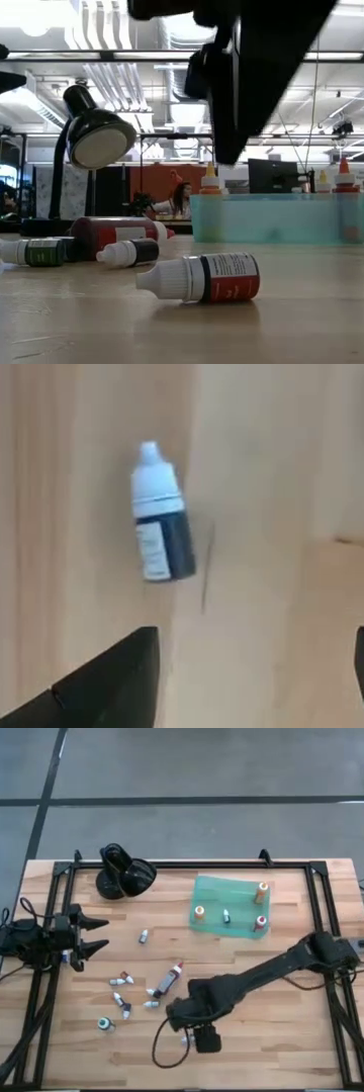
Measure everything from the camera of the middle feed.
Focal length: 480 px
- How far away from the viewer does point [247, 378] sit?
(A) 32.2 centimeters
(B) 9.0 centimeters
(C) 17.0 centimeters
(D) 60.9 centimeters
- C
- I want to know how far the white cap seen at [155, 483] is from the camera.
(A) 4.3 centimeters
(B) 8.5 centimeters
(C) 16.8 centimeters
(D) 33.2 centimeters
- C
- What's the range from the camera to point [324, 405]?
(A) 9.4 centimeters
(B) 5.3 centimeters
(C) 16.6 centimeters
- C
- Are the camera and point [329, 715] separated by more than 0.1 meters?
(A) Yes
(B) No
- A
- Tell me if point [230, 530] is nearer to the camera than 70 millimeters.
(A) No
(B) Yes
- A
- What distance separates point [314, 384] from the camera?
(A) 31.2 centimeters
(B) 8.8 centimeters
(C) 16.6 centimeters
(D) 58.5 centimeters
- C
